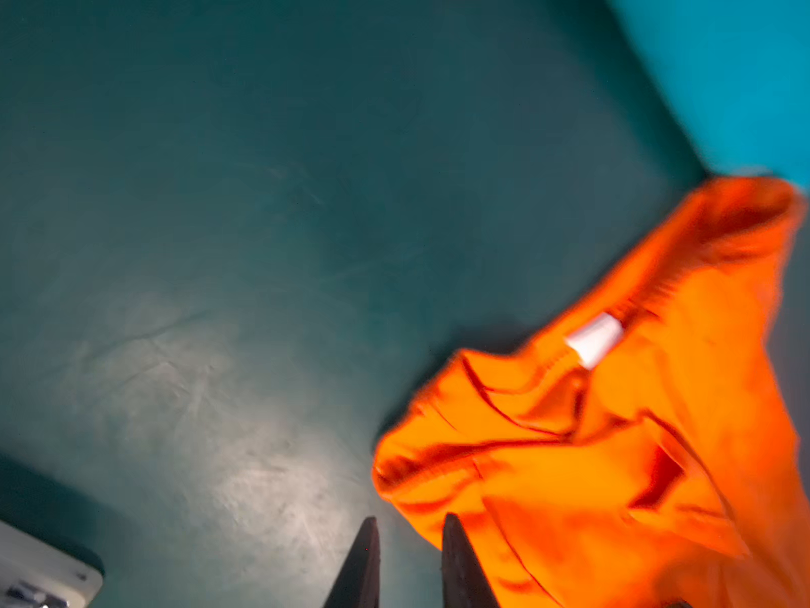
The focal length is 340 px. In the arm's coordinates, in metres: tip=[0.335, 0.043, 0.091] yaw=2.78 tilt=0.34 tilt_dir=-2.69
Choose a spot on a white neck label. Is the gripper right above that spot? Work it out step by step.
White neck label: pixel (594, 339)
Spot straight below the gripper: (372, 385)
Error right in the picture ≈ 0.119 m
Error up in the picture ≈ 0.016 m
Picture right, in the arm's axes = (cos(yaw), sin(yaw)) = (cos(2.78), sin(2.78)) = (-0.935, 0.354)
Picture up, in the arm's axes = (-sin(yaw), cos(yaw)) = (-0.354, -0.935)
Move = error right × picture right + error up × picture up = 0.119 × (-0.935, 0.354) + 0.016 × (-0.354, -0.935) = (-0.117, 0.027) m
New position = tip + move = (0.335, 0.043) + (-0.117, 0.027) = (0.218, 0.070) m
Distance to move = √((-0.117)² + 0.027²) = 0.120 m
Lined up (within 0.02 m)? 0.120 ≥ 0.02, so no
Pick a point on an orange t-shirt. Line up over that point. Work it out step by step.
Orange t-shirt: pixel (614, 474)
Spot straight below the gripper: (372, 385)
Error right in the picture ≈ 0.137 m
Error up in the picture ≈ -0.058 m
Picture right, in the arm's axes = (cos(yaw), sin(yaw)) = (cos(2.78), sin(2.78)) = (-0.935, 0.354)
Picture up, in the arm's axes = (-sin(yaw), cos(yaw)) = (-0.354, -0.935)
Move = error right × picture right + error up × picture up = 0.137 × (-0.935, 0.354) + (-0.058) × (-0.354, -0.935) = (-0.108, 0.103) m
New position = tip + move = (0.335, 0.043) + (-0.108, 0.103) = (0.227, 0.146) m
Distance to move = √((-0.108)² + 0.103²) = 0.149 m
Lined up to begin with (within 0.02 m)? 0.149 ≥ 0.02, so no
